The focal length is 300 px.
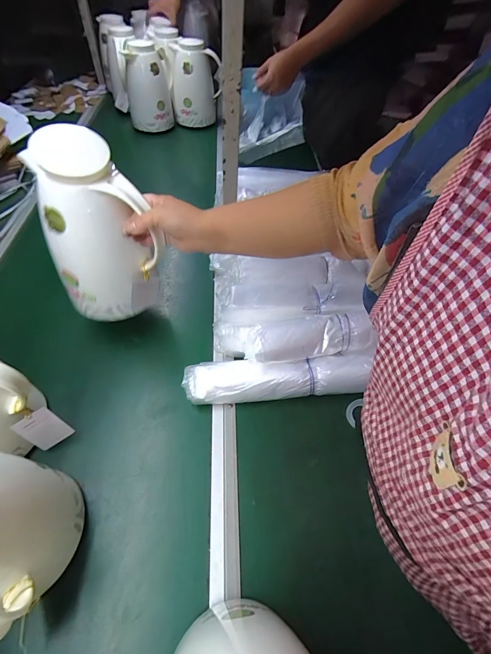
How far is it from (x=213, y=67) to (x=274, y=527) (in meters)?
1.540

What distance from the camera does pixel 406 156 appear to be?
0.861ft

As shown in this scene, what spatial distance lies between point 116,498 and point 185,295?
42.0 cm

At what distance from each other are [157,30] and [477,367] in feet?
5.371

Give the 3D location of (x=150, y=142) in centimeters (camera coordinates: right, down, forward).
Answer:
(-39.6, -76.5, 126.2)

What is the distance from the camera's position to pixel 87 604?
385 mm

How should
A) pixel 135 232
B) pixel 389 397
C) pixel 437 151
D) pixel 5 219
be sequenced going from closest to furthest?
1. pixel 437 151
2. pixel 389 397
3. pixel 135 232
4. pixel 5 219

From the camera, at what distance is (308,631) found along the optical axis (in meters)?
0.377

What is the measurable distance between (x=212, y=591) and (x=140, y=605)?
0.091m

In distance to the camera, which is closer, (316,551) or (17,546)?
(17,546)

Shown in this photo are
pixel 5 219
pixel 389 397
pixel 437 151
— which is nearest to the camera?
pixel 437 151

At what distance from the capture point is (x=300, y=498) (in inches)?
17.74

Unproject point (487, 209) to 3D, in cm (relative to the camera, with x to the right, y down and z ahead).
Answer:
(16.3, -7.9, 20.5)

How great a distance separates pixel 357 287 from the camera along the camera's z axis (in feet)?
1.998

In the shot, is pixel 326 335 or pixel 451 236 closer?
pixel 451 236

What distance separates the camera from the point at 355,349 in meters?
0.559

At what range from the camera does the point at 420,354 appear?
10.23 inches

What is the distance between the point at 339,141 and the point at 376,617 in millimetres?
1225

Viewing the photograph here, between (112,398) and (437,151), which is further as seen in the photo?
(112,398)

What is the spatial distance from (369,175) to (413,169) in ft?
0.230

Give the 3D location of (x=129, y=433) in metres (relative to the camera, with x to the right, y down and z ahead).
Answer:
(-0.190, 0.175, 0.500)

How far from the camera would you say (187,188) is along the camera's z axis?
153.7 cm

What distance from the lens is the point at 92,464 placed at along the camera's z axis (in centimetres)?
47.0
